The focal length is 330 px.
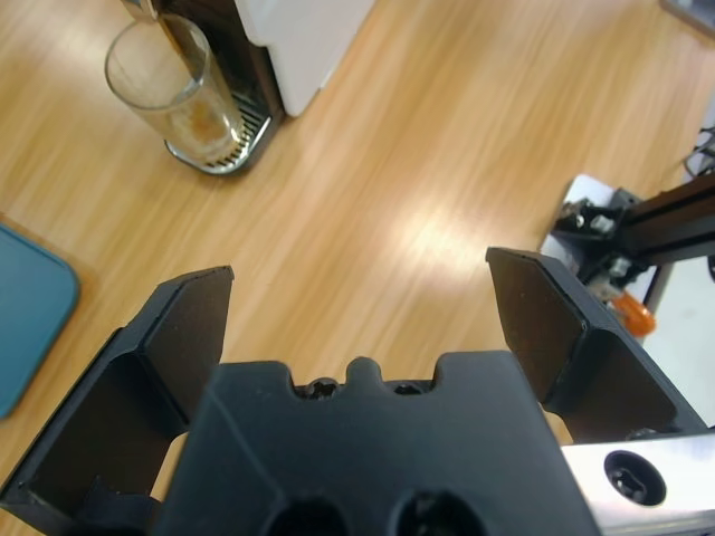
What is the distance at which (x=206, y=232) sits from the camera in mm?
318

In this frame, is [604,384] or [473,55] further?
[473,55]

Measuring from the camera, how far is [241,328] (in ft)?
1.020

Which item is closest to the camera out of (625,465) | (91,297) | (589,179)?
(625,465)

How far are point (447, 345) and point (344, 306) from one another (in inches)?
4.16

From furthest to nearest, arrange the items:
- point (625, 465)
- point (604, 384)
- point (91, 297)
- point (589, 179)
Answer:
point (589, 179)
point (91, 297)
point (604, 384)
point (625, 465)

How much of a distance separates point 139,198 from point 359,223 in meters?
0.213

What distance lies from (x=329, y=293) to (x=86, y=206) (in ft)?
0.809

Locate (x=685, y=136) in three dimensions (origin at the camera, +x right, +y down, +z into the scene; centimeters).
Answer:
(35.2, -16.8, 35.2)

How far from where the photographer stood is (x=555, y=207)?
33.7 centimetres

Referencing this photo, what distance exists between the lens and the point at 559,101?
1.145ft

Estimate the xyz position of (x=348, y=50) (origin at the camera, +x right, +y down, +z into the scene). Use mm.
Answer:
(-17, -248, 343)

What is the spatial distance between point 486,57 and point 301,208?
0.838ft

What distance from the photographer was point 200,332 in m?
0.098

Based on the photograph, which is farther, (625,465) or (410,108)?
(410,108)

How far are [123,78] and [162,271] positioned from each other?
0.157 meters

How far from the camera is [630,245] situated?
0.279 meters

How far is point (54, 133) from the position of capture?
0.320 metres

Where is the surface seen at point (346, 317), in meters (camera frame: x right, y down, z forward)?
(-0.017, 0.027, 0.316)

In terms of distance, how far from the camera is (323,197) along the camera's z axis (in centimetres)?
32.7

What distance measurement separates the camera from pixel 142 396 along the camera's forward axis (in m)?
0.078

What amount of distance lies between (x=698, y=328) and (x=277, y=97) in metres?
0.475
